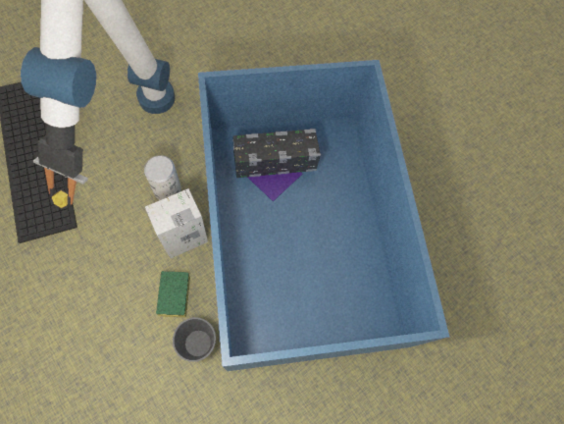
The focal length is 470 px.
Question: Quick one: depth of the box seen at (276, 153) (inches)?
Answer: 43.2

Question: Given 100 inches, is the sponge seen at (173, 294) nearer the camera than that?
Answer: Yes

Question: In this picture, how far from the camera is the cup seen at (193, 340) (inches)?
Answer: 39.8

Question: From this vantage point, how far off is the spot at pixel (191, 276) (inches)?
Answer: 41.9

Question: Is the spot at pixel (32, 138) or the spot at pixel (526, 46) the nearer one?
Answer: spot at pixel (32, 138)

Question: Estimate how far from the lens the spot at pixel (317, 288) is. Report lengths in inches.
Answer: 42.2

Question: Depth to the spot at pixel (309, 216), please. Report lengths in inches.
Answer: 44.6

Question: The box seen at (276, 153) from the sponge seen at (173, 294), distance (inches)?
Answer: 15.5

